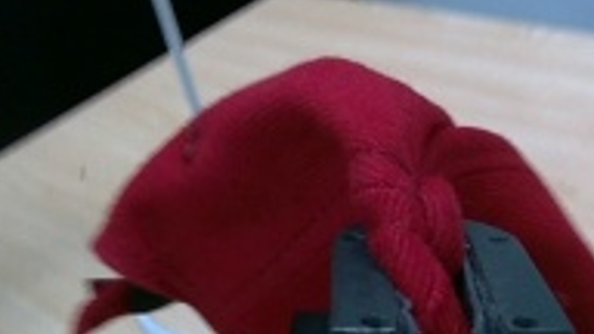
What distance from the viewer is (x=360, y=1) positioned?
2.175 feet

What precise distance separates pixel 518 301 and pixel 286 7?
2.090 ft

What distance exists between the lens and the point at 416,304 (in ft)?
0.277

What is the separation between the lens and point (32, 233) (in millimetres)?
460

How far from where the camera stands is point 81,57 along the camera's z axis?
145.4 cm

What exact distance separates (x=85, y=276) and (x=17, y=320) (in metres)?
0.044

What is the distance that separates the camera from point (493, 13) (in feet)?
5.124

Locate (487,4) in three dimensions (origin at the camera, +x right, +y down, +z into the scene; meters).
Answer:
(0.443, -0.375, 1.563)

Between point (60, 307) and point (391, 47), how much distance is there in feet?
1.082

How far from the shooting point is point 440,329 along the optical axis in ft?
0.269

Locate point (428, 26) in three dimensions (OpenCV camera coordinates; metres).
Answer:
(0.115, -0.121, 0.589)

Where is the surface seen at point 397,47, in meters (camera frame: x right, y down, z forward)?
(0.085, -0.098, 0.565)

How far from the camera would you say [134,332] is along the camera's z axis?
1.187ft

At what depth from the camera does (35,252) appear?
444 mm

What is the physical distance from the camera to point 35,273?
424mm
